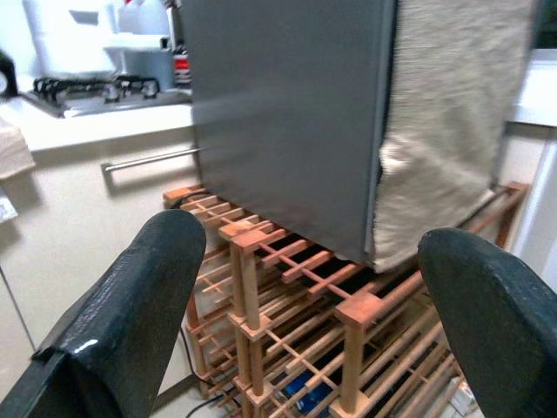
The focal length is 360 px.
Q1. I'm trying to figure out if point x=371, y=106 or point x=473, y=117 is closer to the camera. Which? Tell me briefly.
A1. Between point x=473, y=117 and point x=371, y=106, the nearer to the camera turns out to be point x=371, y=106.

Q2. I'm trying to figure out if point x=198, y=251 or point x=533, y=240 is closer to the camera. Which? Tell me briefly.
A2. Between point x=533, y=240 and point x=198, y=251, the nearer to the camera turns out to be point x=198, y=251.

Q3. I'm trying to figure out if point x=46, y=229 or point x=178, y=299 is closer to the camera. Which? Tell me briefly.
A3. Between point x=178, y=299 and point x=46, y=229, the nearer to the camera turns out to be point x=178, y=299.

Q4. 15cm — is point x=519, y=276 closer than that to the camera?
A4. Yes.

